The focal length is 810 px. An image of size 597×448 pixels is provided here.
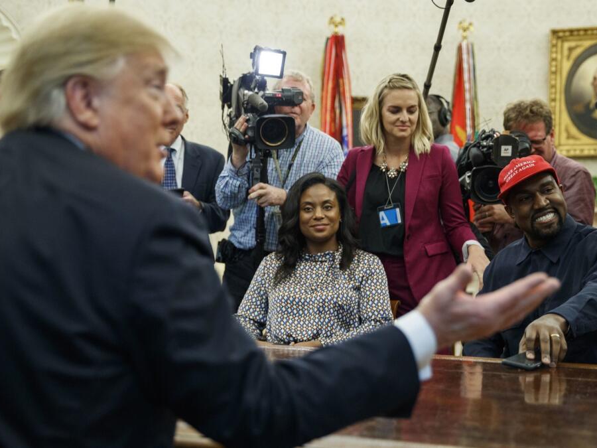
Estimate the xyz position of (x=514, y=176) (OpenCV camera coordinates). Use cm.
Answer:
(76, -17, 287)

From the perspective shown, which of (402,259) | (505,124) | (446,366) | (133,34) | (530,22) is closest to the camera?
(133,34)

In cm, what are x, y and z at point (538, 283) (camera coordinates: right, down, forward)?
(32, 8, 107)

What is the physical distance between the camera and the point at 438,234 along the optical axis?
3.47 meters

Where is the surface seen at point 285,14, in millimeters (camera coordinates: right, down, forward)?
(-126, -2053, 7971)

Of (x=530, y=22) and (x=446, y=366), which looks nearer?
(x=446, y=366)

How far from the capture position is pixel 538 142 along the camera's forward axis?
165 inches

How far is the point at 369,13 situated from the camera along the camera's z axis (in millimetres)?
8024

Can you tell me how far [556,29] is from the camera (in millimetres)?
7543

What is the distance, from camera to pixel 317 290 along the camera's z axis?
3.21m

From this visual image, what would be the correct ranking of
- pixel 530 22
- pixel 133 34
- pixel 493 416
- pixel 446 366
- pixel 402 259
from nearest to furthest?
pixel 133 34
pixel 493 416
pixel 446 366
pixel 402 259
pixel 530 22

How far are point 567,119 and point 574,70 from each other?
45 cm

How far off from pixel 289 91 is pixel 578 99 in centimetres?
455

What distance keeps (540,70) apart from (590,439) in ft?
22.6

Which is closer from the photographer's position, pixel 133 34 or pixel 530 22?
pixel 133 34

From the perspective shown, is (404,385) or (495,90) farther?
(495,90)

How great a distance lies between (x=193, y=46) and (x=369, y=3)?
1779mm

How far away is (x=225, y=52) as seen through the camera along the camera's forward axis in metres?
7.93

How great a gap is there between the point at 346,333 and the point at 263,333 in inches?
15.9

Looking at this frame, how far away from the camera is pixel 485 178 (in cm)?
352

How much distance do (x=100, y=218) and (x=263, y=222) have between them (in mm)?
2621

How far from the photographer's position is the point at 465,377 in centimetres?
190

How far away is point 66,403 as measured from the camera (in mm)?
935
